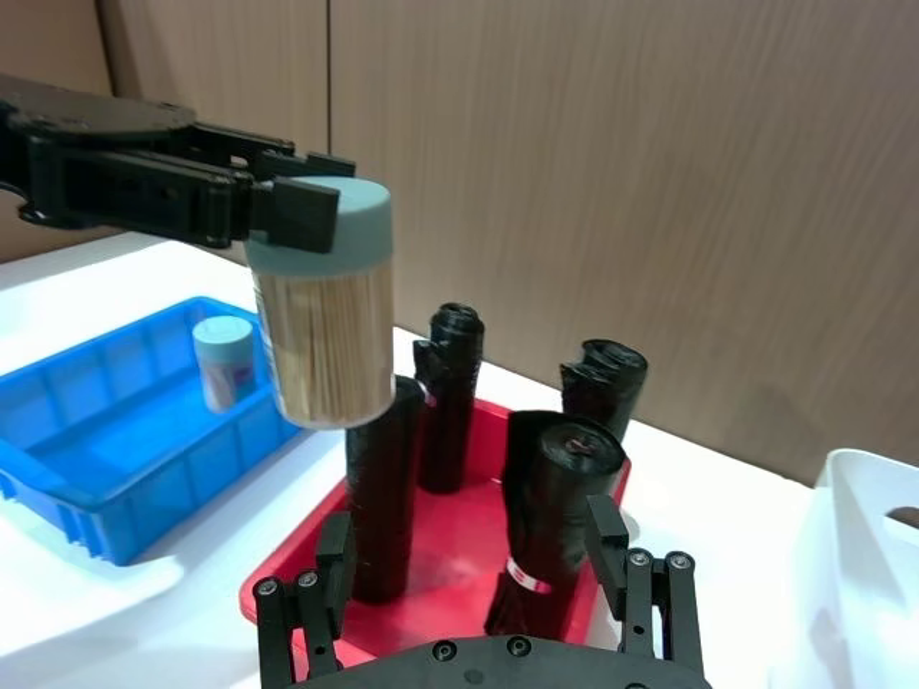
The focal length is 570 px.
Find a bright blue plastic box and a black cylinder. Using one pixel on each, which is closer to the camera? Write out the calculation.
Bright blue plastic box: at (112, 445), depth ≈ 48.3 cm
Black cylinder: at (381, 448), depth ≈ 31.4 cm
Compare the depths: 31.4 < 48.3
Closer: black cylinder
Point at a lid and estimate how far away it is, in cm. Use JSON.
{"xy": [221, 336], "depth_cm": 49.3}
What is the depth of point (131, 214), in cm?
14.3
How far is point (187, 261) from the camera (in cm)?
81.6
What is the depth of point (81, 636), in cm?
34.5
